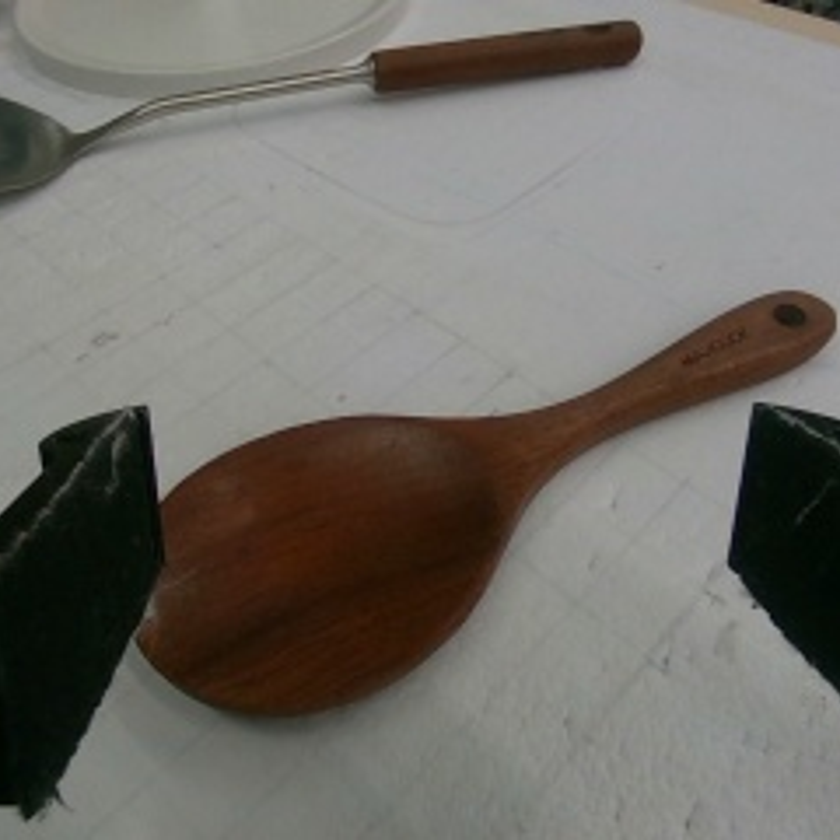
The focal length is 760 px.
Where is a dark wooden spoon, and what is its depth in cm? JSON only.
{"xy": [337, 530], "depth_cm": 18.6}
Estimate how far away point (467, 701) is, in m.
0.168
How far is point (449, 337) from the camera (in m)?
0.240
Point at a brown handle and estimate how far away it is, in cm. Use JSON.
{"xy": [600, 43], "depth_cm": 33.3}
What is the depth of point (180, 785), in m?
0.160
